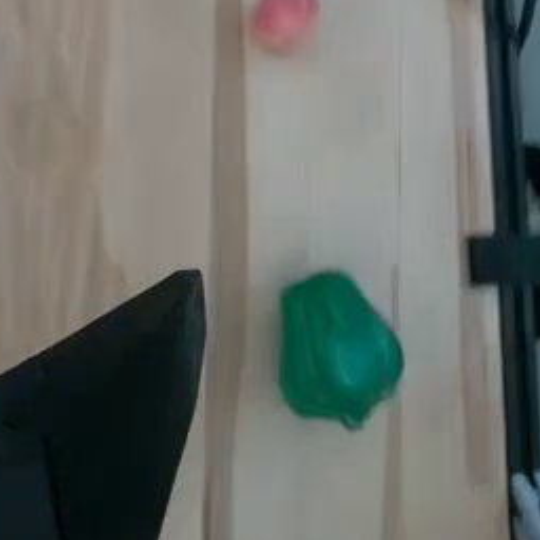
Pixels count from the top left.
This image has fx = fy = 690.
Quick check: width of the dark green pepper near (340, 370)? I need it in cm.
Width-wise, the dark green pepper near (340, 370) comes in at 4.5 centimetres.
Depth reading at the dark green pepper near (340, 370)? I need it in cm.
In this image, the depth of the dark green pepper near (340, 370) is roughly 24.5 centimetres.
